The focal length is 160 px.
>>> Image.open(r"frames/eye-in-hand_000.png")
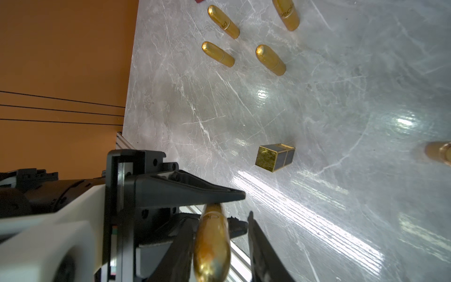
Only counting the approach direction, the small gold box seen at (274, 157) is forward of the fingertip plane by 8.5cm.
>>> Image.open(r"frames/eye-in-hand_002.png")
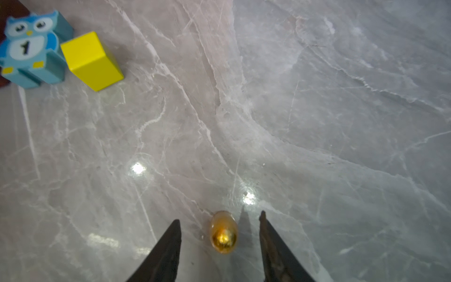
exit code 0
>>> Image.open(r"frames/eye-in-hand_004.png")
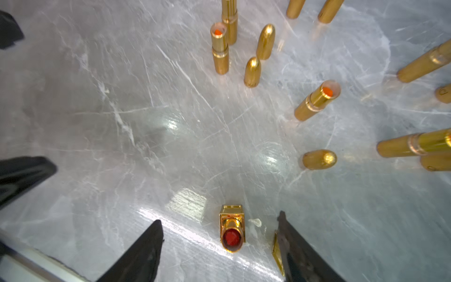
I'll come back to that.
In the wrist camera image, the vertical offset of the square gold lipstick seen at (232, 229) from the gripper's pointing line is 2.1cm down.
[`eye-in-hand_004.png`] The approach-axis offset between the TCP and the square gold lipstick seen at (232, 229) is 1.4cm.
